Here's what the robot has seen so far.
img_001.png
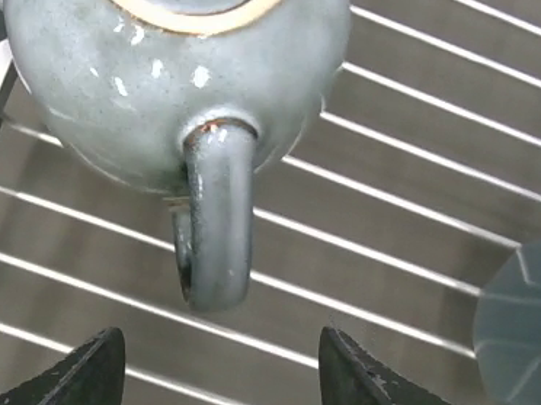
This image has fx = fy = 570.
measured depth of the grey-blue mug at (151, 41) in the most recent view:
13.1 centimeters
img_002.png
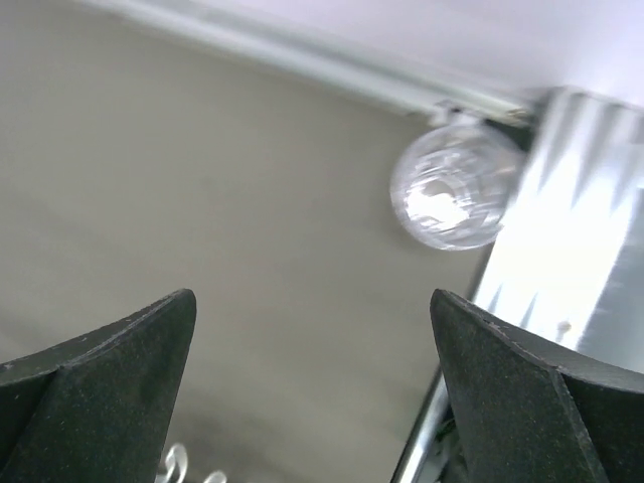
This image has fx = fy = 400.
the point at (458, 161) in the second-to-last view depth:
28.3 centimeters
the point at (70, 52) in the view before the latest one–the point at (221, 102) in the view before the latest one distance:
3.7 centimeters
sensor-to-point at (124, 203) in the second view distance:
38.8 centimeters
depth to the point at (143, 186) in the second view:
38.6 centimeters
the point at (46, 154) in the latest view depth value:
40.2 centimeters
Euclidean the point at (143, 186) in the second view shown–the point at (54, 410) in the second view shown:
35.2 centimeters
